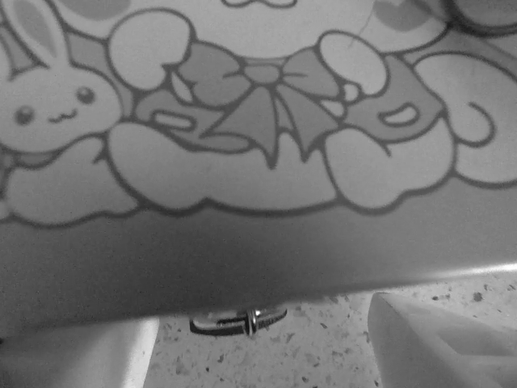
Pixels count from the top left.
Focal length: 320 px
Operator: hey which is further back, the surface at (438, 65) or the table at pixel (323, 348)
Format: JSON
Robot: {"result": "table at pixel (323, 348)"}
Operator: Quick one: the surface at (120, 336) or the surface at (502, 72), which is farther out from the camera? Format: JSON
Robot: {"result": "surface at (120, 336)"}
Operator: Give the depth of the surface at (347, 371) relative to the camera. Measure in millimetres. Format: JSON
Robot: {"result_mm": 102}
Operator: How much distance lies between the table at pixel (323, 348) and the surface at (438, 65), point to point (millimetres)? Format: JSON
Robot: {"result_mm": 91}
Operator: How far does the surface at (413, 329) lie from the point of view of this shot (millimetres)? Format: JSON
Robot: {"result_mm": 69}
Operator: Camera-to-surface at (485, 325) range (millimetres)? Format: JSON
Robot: {"result_mm": 69}
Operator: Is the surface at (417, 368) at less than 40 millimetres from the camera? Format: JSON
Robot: {"result": false}
